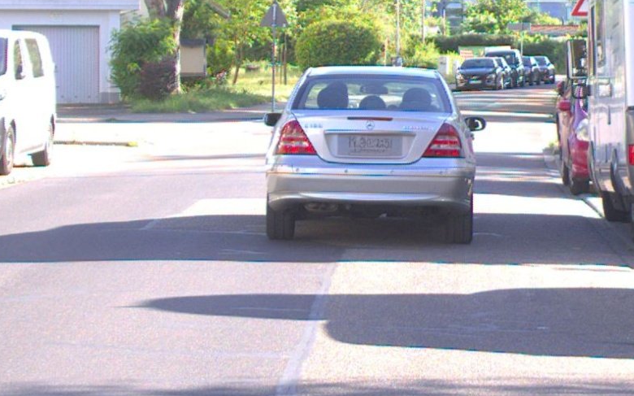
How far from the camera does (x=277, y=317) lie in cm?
1625

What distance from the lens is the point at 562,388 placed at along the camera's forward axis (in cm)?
1343

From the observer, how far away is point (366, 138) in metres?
21.3

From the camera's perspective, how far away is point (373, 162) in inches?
842

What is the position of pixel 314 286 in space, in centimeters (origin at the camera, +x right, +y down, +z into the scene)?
(-2, 58, 1855)

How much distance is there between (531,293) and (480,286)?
0.55 m

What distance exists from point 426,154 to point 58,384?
8420 millimetres

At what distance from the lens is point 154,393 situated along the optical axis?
12868mm

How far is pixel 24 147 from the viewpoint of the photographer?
3521cm

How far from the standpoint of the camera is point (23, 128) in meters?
35.2

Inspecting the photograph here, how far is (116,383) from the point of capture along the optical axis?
13.0 meters

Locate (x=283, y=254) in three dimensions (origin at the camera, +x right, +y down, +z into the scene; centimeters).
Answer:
(-26, 43, 2139)

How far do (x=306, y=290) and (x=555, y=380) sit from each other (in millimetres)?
4750

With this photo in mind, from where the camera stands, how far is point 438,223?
72.9 feet

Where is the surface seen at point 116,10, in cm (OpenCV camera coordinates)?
(-543, -506, 7545)
